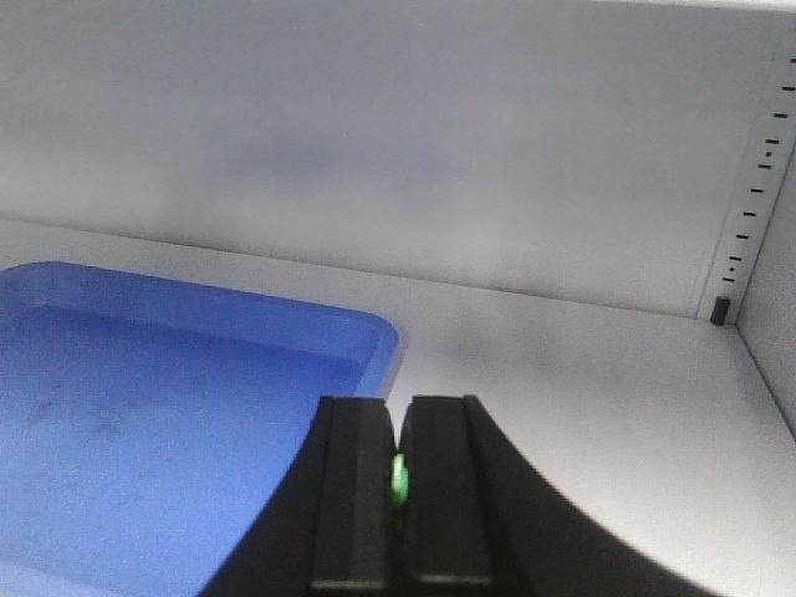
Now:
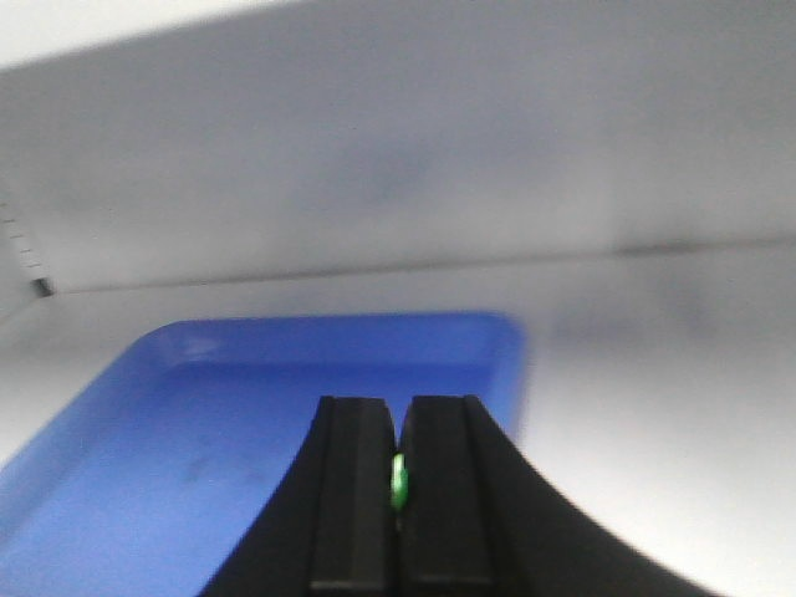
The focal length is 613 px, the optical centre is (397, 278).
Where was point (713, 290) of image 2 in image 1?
[557, 334]
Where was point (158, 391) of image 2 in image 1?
[11, 327]
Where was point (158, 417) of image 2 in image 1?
[8, 353]
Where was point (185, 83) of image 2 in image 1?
[111, 25]
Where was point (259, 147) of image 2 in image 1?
[173, 107]
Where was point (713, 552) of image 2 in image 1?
hidden
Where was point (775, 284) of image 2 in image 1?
[606, 339]
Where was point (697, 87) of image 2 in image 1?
[579, 160]
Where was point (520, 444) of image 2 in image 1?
hidden
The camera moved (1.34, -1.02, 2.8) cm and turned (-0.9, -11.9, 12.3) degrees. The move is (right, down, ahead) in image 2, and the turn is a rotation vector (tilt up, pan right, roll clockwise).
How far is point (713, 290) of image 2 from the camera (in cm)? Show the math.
Same point in image 1: (557, 334)
Lens distortion: small
Without the rotation = (557, 334) rotated by (0.9, 11.9, -12.3) degrees = (710, 276)
Shift in y = 276 - 290 = -14 px
Pixels from centre = 276 - 278 = -2 px
Depth = (focal length × move down - pixels from centre × move ahead) / shift = (613 × (-1.02) - (-2) × 2.8) / (-14) = (-625.26 - (-5.6)) / (-14) = -619.66 / (-14) = 44.3 cm
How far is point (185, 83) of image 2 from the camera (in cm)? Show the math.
Same point in image 1: (111, 25)
Lens distortion: small
Without the rotation = (111, 25) rotated by (0.9, 11.9, -12.3) degrees = (209, 83)
Shift in x = 209 - 185 = 24 px
Pixels from centre = 209 - 397 = -188 px
Depth = (focal length × move right - pixels from centre × move ahead) / shift = (613 × 1.34 - (-188) × 2.8) / 24 = (821.42 - (-526.4)) / 24 = 1347.82 / 24 = 56.2 cm
